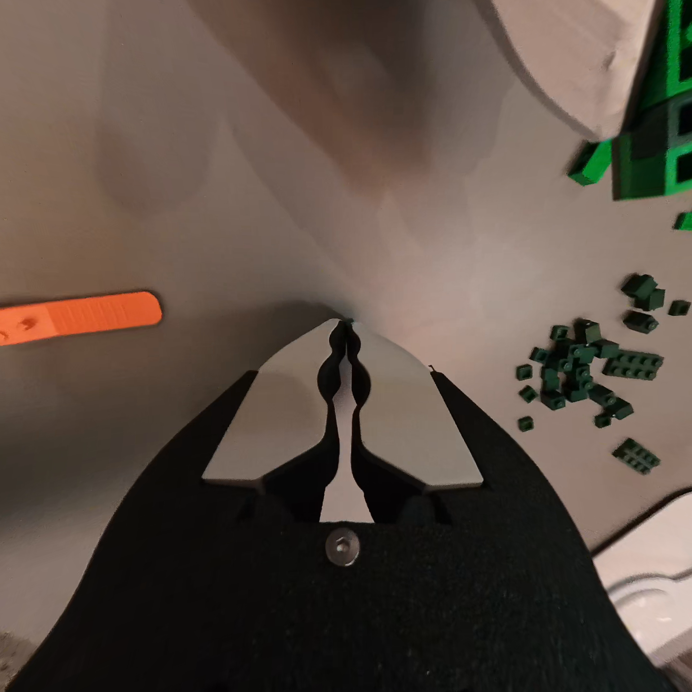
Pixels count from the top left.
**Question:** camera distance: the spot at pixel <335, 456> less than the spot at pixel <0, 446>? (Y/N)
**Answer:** Y

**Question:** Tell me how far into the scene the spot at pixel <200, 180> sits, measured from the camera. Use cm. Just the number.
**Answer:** 12.6

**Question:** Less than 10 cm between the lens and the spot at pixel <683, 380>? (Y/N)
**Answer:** N

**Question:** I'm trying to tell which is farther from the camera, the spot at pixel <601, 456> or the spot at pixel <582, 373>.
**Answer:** spot at pixel <601, 456>

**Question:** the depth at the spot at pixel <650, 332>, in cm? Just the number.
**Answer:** 16.9

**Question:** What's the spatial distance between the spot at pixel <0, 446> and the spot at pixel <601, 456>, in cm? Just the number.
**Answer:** 36.6

